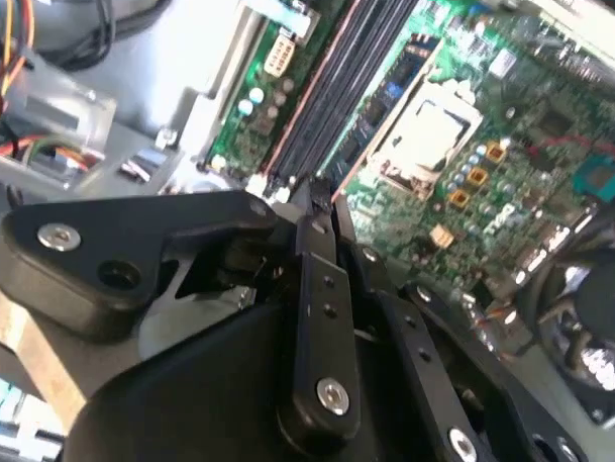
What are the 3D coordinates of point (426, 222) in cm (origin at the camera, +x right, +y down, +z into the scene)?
(8.6, -0.6, 28.9)

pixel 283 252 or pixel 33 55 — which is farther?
pixel 33 55

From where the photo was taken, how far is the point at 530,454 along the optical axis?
0.07 m

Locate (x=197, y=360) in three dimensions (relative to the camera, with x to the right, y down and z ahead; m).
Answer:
(-0.018, 0.021, 0.066)

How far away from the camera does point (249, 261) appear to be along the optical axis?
0.358 ft

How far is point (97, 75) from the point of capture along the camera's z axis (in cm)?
25.4

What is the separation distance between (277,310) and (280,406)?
25 millimetres

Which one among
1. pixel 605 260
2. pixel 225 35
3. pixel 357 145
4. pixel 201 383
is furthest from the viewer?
pixel 225 35

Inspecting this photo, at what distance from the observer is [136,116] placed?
0.874 ft

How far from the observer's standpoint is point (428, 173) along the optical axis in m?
0.26

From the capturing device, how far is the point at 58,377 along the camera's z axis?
6.2cm

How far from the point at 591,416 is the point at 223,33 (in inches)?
11.13

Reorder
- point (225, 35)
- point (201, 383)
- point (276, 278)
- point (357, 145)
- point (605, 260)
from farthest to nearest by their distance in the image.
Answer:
point (225, 35) → point (605, 260) → point (357, 145) → point (276, 278) → point (201, 383)

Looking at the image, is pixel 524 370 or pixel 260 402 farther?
pixel 524 370

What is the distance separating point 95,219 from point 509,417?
0.304ft

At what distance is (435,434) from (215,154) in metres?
0.23

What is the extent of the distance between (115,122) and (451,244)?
0.25m

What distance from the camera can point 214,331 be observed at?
0.243 feet

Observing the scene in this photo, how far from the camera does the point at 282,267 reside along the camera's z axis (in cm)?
10.9

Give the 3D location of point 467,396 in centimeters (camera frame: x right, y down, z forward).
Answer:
(3.8, 3.9, 9.5)

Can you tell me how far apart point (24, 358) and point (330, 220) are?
9.9cm

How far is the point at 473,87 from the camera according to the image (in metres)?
0.24

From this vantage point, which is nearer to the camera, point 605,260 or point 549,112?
point 605,260
